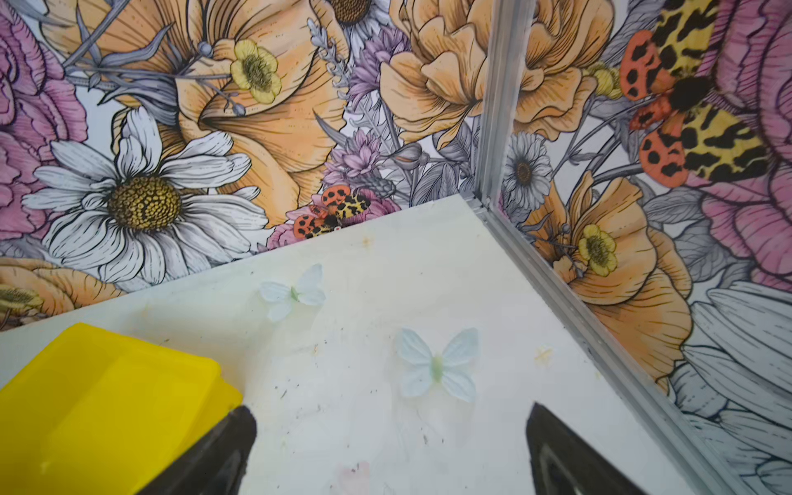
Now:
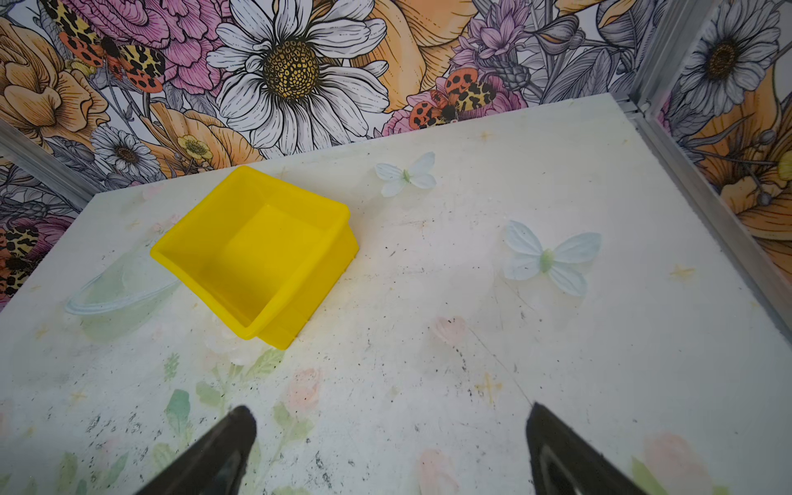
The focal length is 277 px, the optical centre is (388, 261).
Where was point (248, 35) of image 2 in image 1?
[82, 175]
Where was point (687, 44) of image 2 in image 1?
[500, 159]
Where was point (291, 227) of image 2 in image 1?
[153, 385]
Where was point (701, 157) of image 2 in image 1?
[533, 239]
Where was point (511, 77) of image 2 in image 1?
[380, 188]
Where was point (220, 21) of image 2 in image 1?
[39, 165]
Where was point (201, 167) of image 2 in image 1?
[25, 317]
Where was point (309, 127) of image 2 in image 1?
[179, 252]
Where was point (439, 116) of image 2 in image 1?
[323, 224]
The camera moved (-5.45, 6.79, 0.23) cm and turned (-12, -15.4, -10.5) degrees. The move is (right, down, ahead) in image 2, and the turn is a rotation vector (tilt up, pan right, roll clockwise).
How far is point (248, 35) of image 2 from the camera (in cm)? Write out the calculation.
Match in image 1: (82, 175)
Lens distortion: small, but non-square pixels can throw off triangulation
Depth ~ 42.6 cm
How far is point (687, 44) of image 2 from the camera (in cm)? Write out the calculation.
Match in image 1: (500, 159)
Lens distortion: small, but non-square pixels can throw off triangulation
Depth ~ 38.8 cm
